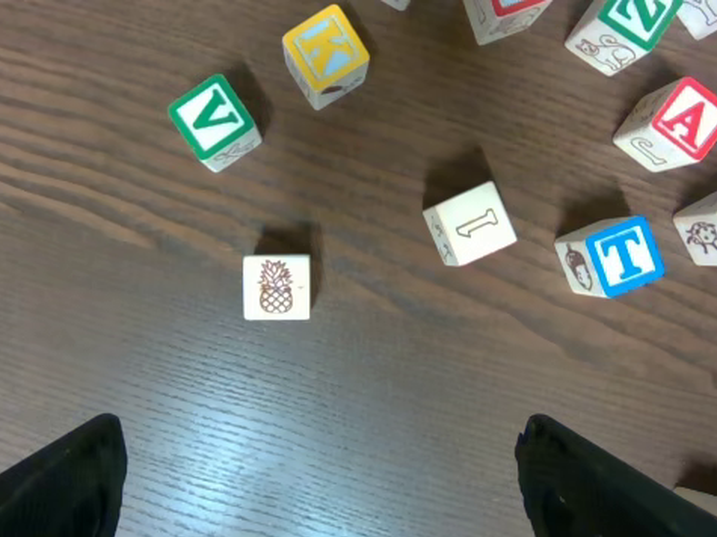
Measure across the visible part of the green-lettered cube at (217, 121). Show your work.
Physical span ≈ 3.0 cm
Edge pixels: (187, 142), (242, 105)
Apparent span = √((242 - 187)² + (142 - 105)²) = 66 px
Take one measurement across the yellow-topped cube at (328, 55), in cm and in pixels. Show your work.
Physical span ≈ 3.4 cm
Edge pixels: (295, 76), (359, 36)
Apparent span = √((359 - 295)² + (76 - 36)²) = 75 px
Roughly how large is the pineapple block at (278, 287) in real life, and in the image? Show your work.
Physical span ≈ 3.0 cm
Edge pixels: (243, 287), (310, 287)
Apparent span = 310 - 243 = 67 px
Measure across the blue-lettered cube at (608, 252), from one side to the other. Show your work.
Physical span ≈ 3.4 cm
Edge pixels: (597, 224), (624, 292)
Apparent span = √((624 - 597)² + (292 - 224)²) = 73 px
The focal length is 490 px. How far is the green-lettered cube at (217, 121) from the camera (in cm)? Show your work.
Distance from the camera = focal length × physical span / apparent span = 490 × 3.0 / 66 = 22.3 cm
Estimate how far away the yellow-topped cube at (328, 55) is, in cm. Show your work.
Distance from the camera = focal length × physical span / apparent span = 490 × 3.4 / 75 = 22.2 cm
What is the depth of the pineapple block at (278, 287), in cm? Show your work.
Distance from the camera = focal length × physical span / apparent span = 490 × 3.0 / 67 = 21.9 cm
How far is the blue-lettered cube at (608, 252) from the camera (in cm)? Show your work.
Distance from the camera = focal length × physical span / apparent span = 490 × 3.4 / 73 = 22.8 cm
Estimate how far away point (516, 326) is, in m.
0.25
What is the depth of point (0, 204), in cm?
25.3
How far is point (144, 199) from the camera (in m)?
0.25
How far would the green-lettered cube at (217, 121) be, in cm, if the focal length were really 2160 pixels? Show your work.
Distance from the camera = focal length × physical span / apparent span = 2160 × 3.0 / 66 = 98.2 cm
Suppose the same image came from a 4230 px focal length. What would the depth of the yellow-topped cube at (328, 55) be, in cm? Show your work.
Distance from the camera = focal length × physical span / apparent span = 4230 × 3.4 / 75 = 191.8 cm
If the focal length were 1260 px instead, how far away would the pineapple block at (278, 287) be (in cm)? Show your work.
Distance from the camera = focal length × physical span / apparent span = 1260 × 3.0 / 67 = 56.4 cm
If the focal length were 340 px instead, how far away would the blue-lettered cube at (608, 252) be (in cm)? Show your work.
Distance from the camera = focal length × physical span / apparent span = 340 × 3.4 / 73 = 15.8 cm
